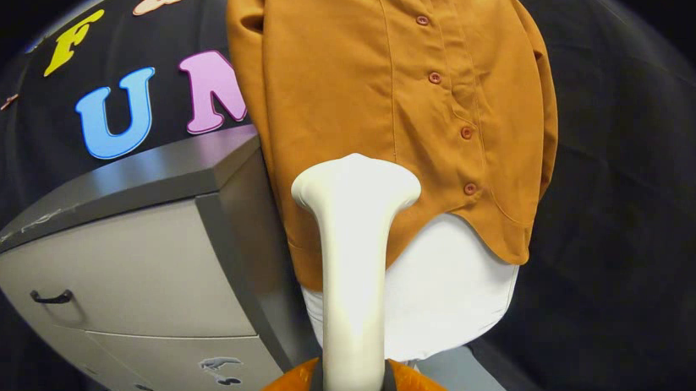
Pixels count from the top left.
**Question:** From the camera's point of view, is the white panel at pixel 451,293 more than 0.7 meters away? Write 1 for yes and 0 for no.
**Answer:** 0

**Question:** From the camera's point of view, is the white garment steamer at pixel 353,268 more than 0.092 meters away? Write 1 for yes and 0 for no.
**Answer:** 1

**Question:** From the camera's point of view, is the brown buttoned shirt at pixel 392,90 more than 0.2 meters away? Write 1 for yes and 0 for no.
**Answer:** 1

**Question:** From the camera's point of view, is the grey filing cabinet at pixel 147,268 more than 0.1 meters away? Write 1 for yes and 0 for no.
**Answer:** 1

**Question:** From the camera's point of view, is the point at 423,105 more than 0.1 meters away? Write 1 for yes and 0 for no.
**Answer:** 1

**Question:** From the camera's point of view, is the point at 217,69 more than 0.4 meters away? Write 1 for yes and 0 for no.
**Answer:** 1

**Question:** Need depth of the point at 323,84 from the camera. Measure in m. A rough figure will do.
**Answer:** ~0.29 meters

